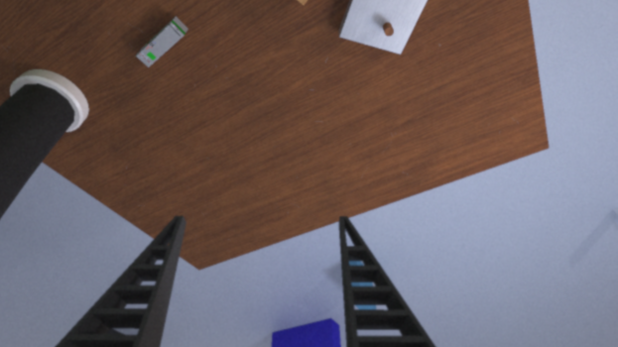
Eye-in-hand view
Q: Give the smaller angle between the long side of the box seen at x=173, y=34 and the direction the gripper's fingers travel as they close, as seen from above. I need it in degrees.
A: 37 deg
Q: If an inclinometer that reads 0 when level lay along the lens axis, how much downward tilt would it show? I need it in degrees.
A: 46 deg
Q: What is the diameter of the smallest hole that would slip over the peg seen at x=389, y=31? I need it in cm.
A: 1.0 centimeters
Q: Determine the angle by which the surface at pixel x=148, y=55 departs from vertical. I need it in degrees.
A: 89 deg
